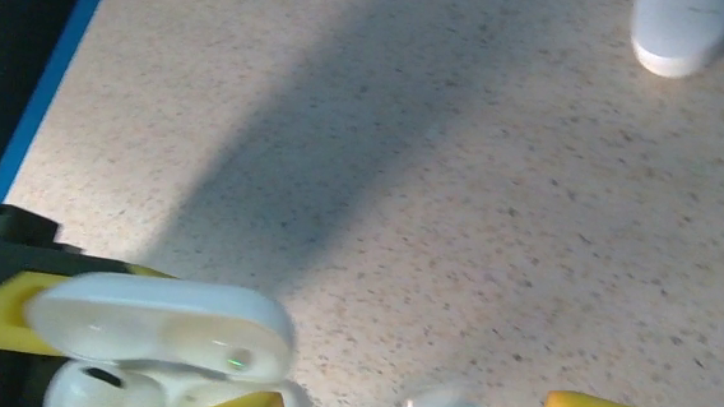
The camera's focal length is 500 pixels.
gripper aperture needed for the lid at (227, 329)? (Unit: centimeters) 1.9
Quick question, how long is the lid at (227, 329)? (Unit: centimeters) 5.9
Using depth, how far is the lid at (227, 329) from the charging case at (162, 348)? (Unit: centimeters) 1.8
